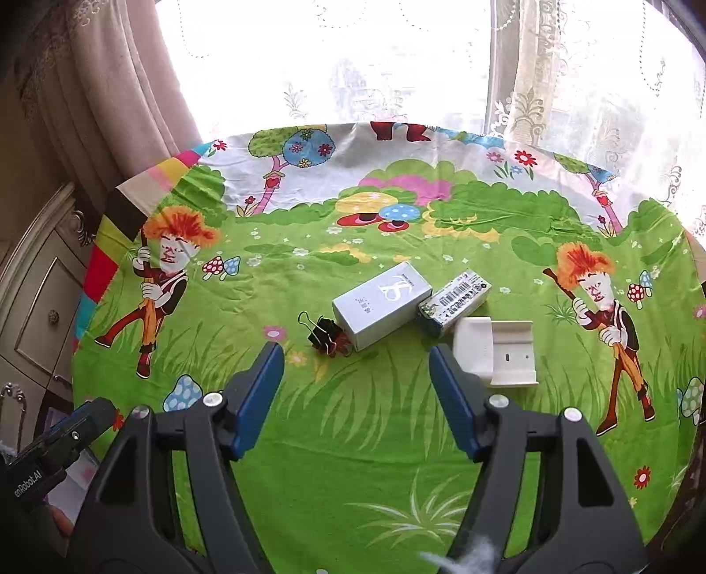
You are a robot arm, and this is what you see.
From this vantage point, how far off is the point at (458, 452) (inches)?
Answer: Looks like 6.8 inches.
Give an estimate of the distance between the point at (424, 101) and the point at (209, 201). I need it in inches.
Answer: It's about 16.8 inches.
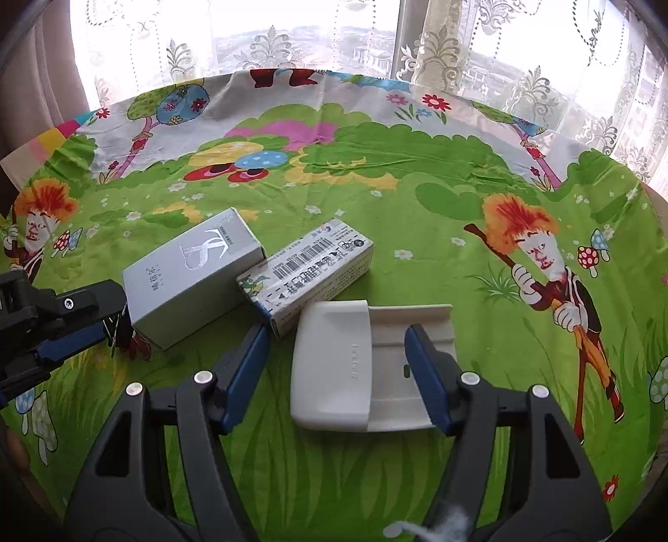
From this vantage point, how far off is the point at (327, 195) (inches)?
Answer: Looks like 8.3 inches.
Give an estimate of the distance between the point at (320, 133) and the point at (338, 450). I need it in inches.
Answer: It's about 11.9 inches.
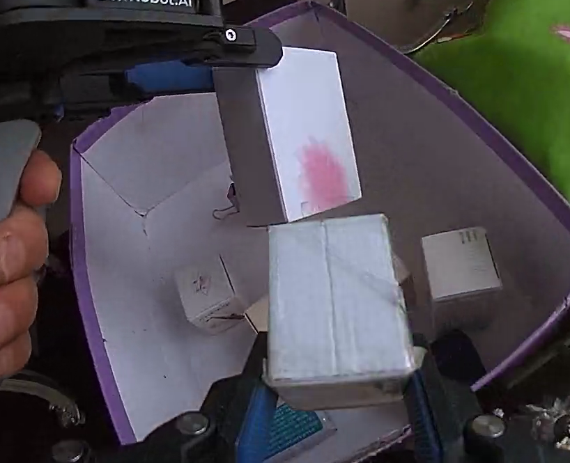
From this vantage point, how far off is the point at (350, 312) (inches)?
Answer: Looks like 4.0 inches.
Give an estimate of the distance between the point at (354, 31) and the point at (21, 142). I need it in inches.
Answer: It's about 9.8 inches.
